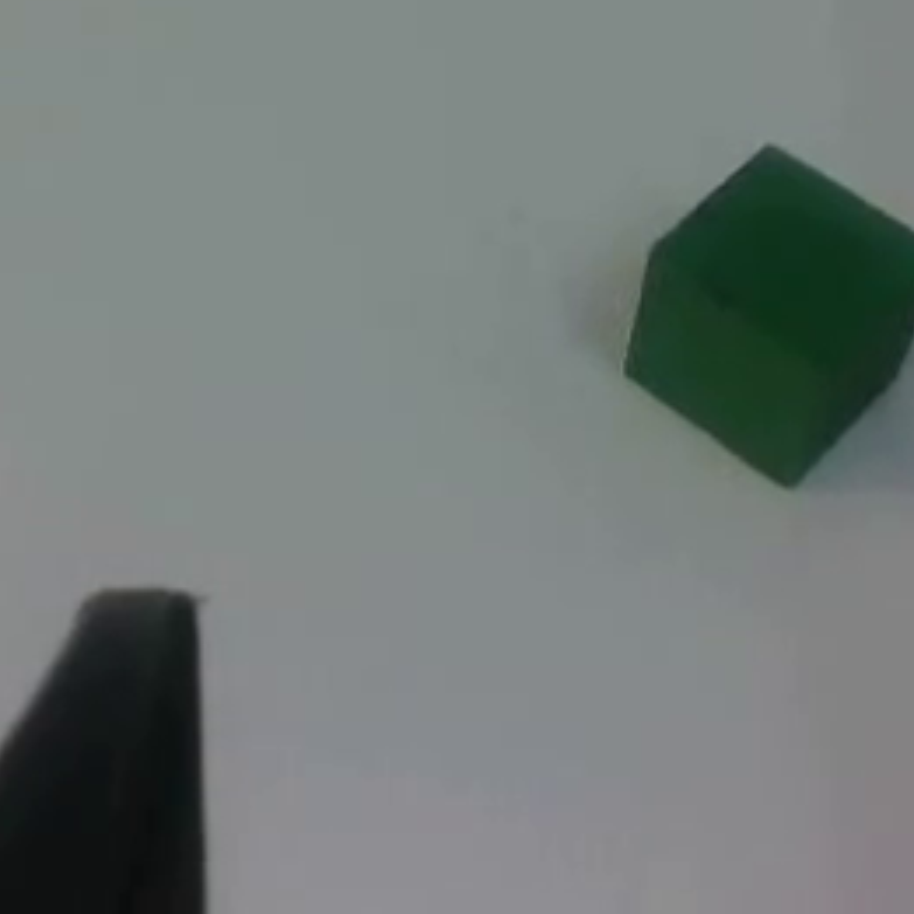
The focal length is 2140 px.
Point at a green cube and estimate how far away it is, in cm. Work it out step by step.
Position in the image: (782, 299)
Endpoints: (698, 425), (853, 192)
Size in pixels = √((853 − 698)² + (425 − 192)²) = 280 px
Real size ≈ 6.7 cm
Distance from the camera = focal length × real size / size in pixels = 2140 × 6.7 / 280 = 51.2 cm
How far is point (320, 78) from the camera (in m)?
0.607
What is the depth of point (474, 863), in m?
0.453
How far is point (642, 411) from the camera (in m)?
0.532
